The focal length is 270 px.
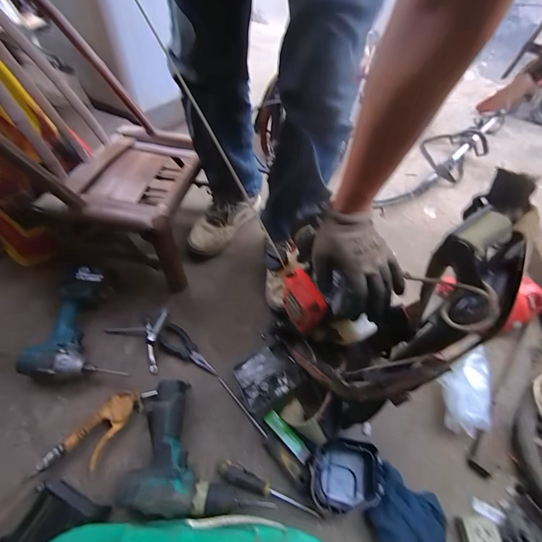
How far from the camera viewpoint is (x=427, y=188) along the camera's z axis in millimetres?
1220

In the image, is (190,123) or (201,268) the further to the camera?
(201,268)

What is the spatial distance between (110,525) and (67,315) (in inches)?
18.85

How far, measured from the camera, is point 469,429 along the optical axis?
1.761 ft

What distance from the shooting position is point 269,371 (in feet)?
1.854

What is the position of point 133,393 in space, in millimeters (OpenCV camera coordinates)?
(-274, 245, 547)

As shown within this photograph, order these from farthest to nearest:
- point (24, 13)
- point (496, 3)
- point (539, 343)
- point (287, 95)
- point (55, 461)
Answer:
point (24, 13)
point (539, 343)
point (55, 461)
point (287, 95)
point (496, 3)

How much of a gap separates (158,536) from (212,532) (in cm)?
4.7

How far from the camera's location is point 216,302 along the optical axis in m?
0.703

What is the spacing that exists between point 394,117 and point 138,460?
2.181 feet

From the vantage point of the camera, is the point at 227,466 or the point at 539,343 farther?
the point at 539,343

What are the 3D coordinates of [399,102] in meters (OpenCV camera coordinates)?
(0.128, -0.168, 0.274)

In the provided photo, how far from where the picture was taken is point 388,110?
0.286m

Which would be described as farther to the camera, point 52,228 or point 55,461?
point 52,228

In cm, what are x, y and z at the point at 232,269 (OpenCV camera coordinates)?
(-10.7, -0.5, 75.6)

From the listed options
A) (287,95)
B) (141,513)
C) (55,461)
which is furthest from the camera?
(55,461)

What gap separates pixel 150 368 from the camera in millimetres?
584

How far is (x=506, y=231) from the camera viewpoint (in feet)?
0.842

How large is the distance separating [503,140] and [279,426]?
2025mm

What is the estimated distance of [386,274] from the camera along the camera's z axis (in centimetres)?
39.0

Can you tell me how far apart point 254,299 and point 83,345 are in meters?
0.390

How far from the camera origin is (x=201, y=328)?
65.5 centimetres

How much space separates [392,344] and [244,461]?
368 millimetres
